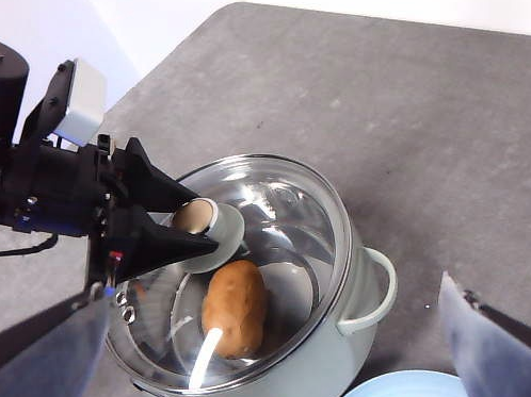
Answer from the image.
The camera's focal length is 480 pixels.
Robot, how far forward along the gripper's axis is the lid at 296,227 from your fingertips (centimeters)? Approximately 34.8 centimeters.
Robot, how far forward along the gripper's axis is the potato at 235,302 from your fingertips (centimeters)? Approximately 25.8 centimeters.
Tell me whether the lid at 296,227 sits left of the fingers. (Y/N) N.
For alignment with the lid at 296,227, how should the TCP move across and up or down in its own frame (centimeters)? Right 2.1 centimeters, down 13.3 centimeters.
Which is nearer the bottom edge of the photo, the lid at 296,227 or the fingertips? The fingertips.
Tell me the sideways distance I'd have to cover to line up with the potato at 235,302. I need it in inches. Left 1.5 inches.
